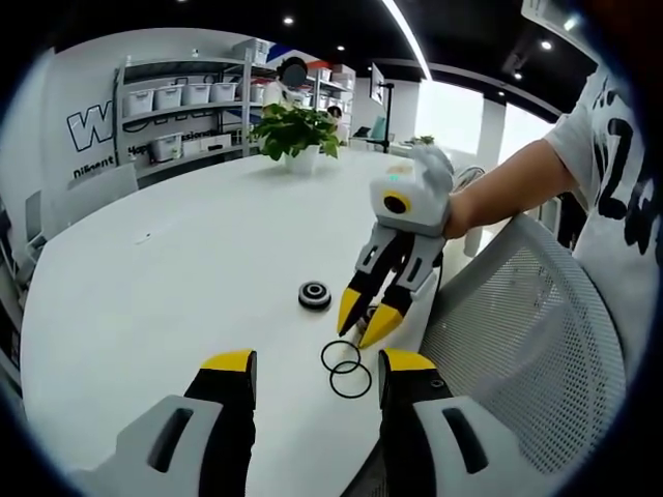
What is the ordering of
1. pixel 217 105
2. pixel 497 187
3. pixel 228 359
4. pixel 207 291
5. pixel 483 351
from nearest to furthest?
pixel 228 359, pixel 483 351, pixel 497 187, pixel 207 291, pixel 217 105

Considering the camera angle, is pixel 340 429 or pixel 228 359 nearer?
pixel 228 359

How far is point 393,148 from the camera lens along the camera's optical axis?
295.2cm

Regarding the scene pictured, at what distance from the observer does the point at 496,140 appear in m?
3.521

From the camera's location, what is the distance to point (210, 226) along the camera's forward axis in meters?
0.456

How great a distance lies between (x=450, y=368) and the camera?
205mm

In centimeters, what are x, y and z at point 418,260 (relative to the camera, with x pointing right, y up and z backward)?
(8.8, -0.8, -20.1)

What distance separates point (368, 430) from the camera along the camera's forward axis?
0.155 m

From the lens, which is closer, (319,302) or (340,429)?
(340,429)

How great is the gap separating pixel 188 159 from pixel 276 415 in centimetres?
239.9

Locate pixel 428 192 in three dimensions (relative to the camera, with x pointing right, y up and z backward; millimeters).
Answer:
(88, 52, -173)

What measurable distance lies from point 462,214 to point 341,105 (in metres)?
4.469

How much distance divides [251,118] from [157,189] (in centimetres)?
233.0

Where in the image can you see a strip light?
(411, 39)

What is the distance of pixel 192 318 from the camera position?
0.244 metres

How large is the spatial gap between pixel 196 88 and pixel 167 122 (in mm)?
693

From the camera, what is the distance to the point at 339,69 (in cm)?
345.9

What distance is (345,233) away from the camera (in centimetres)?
46.1
